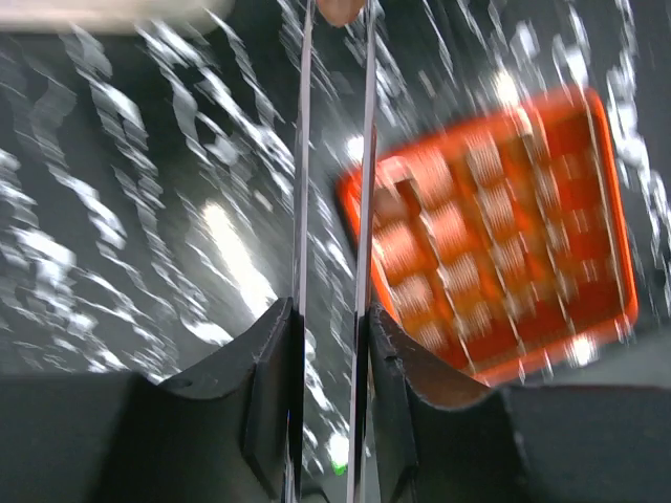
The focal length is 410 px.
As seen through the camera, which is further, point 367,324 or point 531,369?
point 531,369

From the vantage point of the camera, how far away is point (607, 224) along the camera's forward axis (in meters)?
0.302

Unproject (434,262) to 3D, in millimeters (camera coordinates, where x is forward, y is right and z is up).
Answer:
(327, 78, -6)

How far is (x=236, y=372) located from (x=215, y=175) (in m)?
0.258

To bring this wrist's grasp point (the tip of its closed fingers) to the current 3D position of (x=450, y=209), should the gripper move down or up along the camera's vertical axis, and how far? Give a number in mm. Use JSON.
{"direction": "up", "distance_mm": 55}

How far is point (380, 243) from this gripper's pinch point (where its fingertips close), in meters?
0.176

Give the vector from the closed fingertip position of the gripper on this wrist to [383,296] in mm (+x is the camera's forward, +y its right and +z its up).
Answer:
(152, 36, -11)

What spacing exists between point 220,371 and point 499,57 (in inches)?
12.77

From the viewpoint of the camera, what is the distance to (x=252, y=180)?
1.038 feet

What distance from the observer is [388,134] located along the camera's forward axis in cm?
31.7

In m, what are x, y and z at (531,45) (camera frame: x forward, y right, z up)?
(0.310, 0.149, 0.161)

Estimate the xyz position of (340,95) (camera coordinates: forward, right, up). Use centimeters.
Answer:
(30.6, 0.2, 12.0)

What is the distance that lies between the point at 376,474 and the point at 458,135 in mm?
322

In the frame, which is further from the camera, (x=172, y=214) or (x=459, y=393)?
(x=172, y=214)

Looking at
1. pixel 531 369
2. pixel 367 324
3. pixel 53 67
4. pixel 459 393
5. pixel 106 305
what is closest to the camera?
pixel 459 393

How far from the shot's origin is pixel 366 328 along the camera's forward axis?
0.430 ft

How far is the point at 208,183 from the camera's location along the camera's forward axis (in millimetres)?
314

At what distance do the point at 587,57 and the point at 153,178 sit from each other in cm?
34.9

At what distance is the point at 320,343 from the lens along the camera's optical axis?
1.176ft

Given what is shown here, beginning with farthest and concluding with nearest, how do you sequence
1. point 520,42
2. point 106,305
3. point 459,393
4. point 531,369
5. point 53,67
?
point 531,369, point 106,305, point 520,42, point 53,67, point 459,393

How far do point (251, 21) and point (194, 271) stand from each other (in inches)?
7.57

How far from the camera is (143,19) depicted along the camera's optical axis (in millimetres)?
273

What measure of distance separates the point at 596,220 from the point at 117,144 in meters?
0.365

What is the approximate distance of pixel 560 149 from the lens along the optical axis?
0.311 metres

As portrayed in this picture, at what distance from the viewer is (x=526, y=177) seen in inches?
12.58

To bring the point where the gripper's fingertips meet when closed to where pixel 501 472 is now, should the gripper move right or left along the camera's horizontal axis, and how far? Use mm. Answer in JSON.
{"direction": "right", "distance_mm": 19}
